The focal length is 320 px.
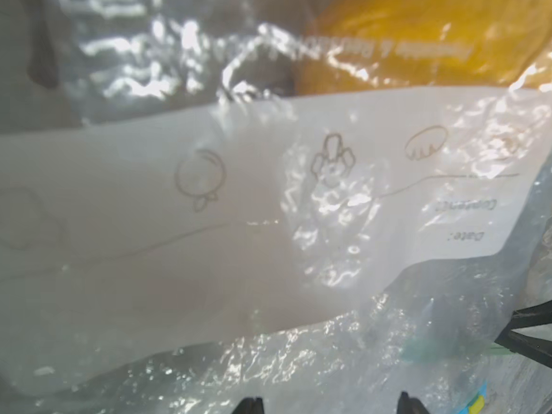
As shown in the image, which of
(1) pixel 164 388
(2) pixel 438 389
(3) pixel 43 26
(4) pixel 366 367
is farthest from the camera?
(2) pixel 438 389

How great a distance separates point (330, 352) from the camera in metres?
0.13

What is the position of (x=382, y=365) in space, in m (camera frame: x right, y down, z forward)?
(0.054, 0.074, 0.148)

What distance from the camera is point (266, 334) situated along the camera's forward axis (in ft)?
0.38

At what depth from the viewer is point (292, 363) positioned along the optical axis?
0.410 feet

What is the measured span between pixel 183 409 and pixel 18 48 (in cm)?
10.0

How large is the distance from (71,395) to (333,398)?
98 mm

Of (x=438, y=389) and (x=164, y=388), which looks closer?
(x=164, y=388)

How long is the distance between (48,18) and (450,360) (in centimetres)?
21.9

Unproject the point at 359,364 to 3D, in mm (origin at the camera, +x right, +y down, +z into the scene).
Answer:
(40, 70, 142)

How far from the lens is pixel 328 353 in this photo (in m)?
0.13

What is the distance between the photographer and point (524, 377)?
0.783 feet

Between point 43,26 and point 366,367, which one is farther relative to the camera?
point 366,367

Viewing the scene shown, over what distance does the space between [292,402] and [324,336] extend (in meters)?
0.03

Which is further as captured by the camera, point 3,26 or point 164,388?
point 164,388

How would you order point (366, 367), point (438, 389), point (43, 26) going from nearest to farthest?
1. point (43, 26)
2. point (366, 367)
3. point (438, 389)

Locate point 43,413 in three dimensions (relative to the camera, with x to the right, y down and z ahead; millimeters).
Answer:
(-60, 51, 93)

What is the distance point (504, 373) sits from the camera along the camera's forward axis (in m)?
0.22

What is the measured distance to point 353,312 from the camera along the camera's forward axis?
0.13 m

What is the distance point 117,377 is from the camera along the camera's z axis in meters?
0.10

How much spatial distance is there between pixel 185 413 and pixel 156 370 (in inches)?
0.79

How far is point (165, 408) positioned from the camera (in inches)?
4.20

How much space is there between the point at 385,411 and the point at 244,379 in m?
0.09
